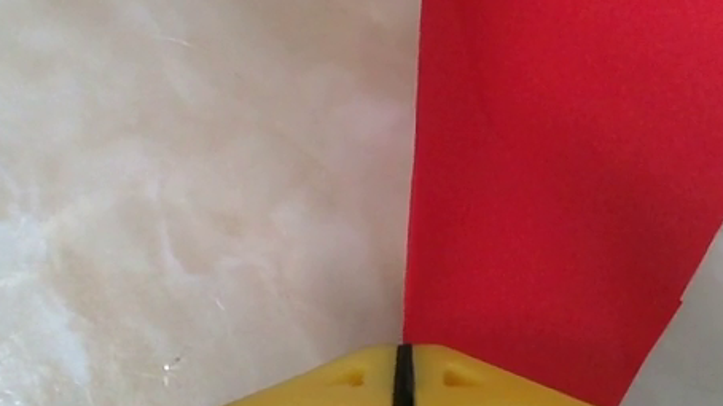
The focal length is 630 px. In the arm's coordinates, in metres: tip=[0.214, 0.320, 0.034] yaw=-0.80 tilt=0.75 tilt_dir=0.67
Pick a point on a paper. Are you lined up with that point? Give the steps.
Paper: pixel (610, 118)
Spot straight below the gripper: (393, 368)
Gap right in the picture ~ 0.045 m
Gap up in the picture ~ 0.049 m
Picture right, in the arm's axes = (cos(yaw), sin(yaw)) = (cos(-0.80), sin(-0.80)) = (0.697, -0.717)
Picture up, in the arm's axes = (-sin(yaw), cos(yaw)) = (0.717, 0.697)
Move = gap right * picture right + gap up * picture up = 0.045 * (0.697, -0.717) + 0.049 * (0.717, 0.697) = (0.066, 0.002) m
New position = tip + move = (0.214, 0.320) + (0.066, 0.002) = (0.280, 0.322) m
Distance to move = sqrt(0.066**2 + 0.002**2) = 0.066 m
Lined up (within 0.02 m)? 0.066 >= 0.02, so no
